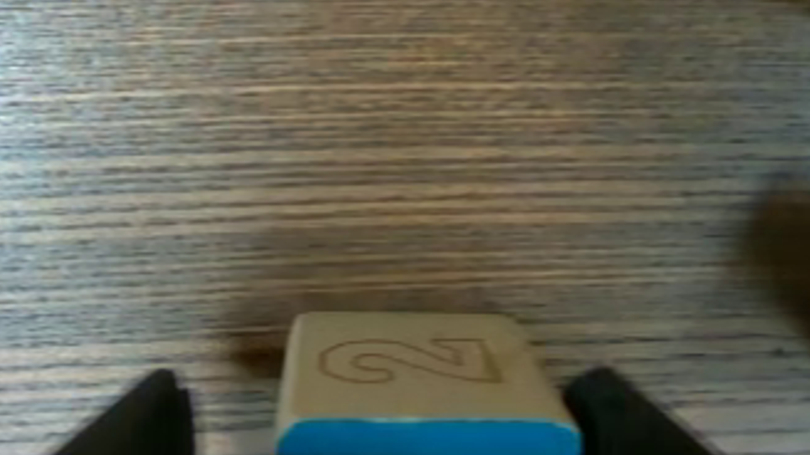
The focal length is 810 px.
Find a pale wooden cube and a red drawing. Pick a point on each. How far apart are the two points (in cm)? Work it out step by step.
Pale wooden cube: at (428, 436), depth ≈ 8.0 cm
Red drawing: at (356, 362), depth ≈ 9.3 cm
Offset in the image plane ≈ 0.9 cm
Depth offset = 9.3 − 8.0 = 1.3 cm
Distance = √(offset in the image plane² + depth offset²) = √(0.9² + 1.3²) = 1.6 cm
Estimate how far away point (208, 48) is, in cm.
10.6
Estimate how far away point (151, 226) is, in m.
0.11
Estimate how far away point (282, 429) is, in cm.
8.0
